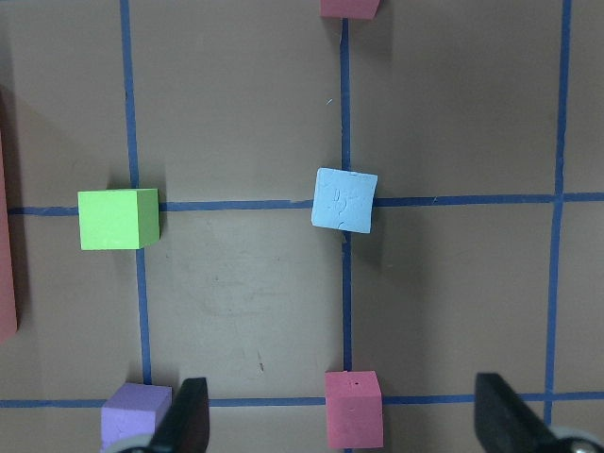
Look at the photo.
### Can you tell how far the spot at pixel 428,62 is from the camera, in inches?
18.9 in from the camera.

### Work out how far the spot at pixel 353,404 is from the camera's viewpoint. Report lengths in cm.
46.9 cm or so.

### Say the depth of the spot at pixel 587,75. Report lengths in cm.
Around 48.0 cm.

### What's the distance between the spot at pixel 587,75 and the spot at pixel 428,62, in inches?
Roughly 6.9 in in a straight line.

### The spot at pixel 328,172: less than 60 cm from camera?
yes

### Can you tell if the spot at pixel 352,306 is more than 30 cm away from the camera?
yes

